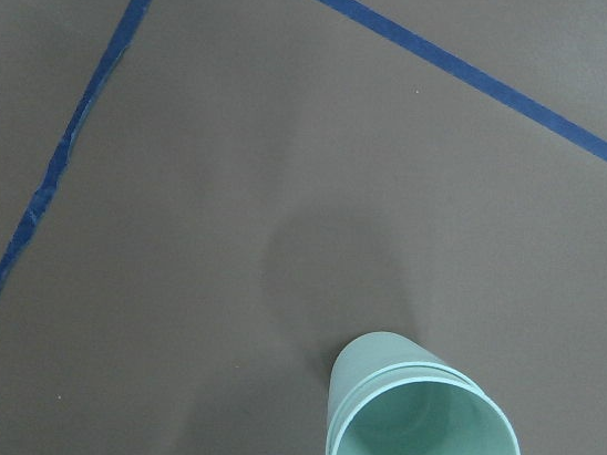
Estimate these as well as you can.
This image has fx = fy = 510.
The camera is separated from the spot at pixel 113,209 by 28.2 cm.
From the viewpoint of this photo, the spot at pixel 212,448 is 29.6 cm away.
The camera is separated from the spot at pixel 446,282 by 29.2 cm.
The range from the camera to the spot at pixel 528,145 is 28.7 cm.
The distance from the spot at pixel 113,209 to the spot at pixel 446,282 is 19.0 cm.
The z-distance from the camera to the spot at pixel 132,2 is 27.3 cm.
